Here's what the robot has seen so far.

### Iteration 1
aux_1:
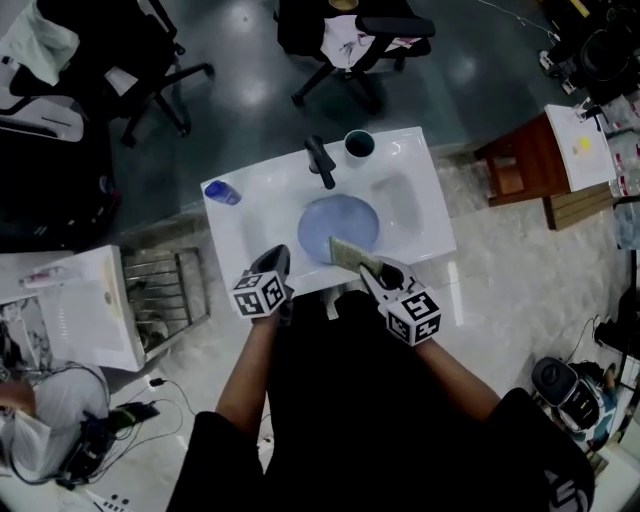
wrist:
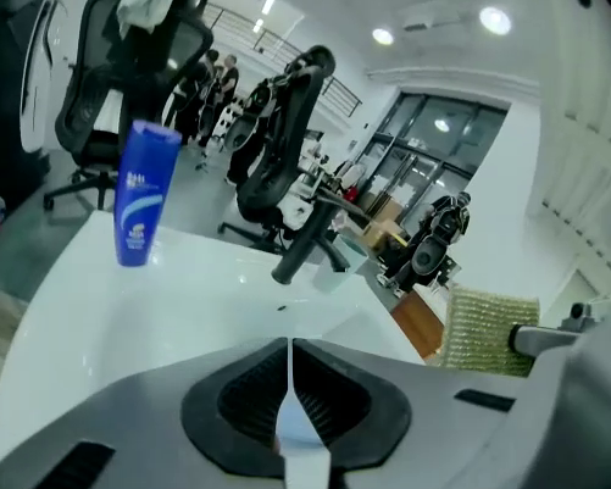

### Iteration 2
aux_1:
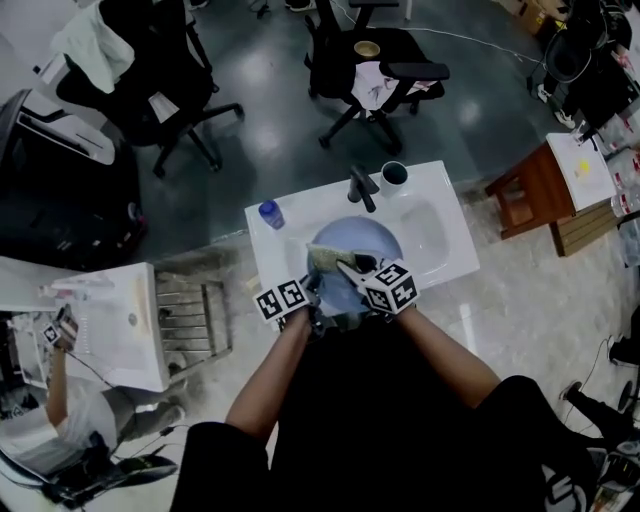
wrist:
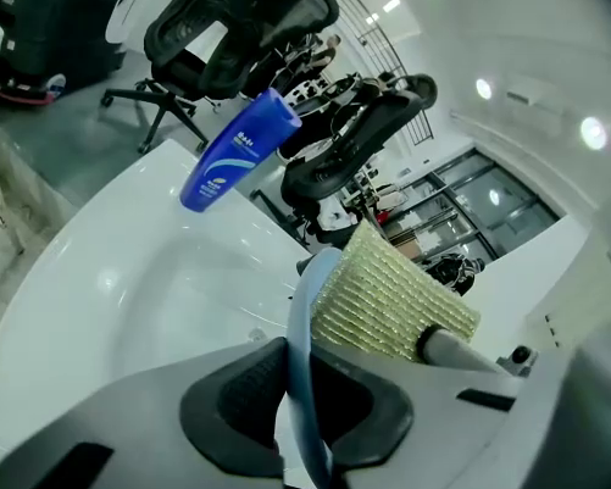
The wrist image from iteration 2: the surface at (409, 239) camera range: 422 centimetres
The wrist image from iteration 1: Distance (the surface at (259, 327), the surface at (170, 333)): 16 centimetres
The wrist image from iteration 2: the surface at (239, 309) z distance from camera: 33 centimetres
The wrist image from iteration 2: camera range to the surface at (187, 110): 96 centimetres
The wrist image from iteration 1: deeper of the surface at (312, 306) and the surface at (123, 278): The surface at (312, 306)
